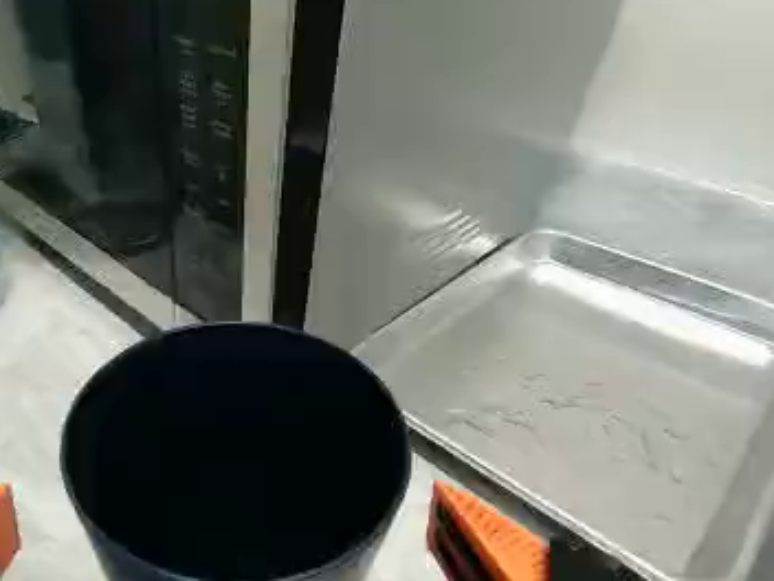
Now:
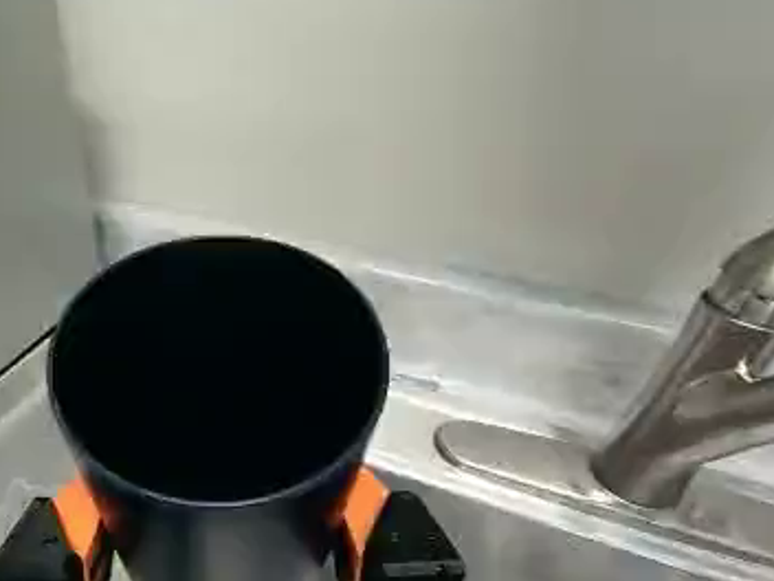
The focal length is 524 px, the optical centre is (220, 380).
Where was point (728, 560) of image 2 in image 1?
out of view
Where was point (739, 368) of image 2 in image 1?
out of view
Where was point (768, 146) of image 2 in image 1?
out of view
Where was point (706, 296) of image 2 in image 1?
out of view
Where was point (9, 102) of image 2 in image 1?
out of view
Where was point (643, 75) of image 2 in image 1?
out of view
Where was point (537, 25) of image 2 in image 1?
out of view
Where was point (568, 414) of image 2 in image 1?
out of view
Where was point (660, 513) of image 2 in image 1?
out of view
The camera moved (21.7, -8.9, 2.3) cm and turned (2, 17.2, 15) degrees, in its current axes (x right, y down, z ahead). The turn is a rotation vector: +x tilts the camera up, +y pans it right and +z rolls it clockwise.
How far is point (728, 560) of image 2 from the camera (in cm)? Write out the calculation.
Match in image 1: out of view, so can't triangulate
Depth by eye ≈ 34.3 cm
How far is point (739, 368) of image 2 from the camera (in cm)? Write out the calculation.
Match in image 1: out of view, so can't triangulate
Depth by eye ≈ 28.4 cm
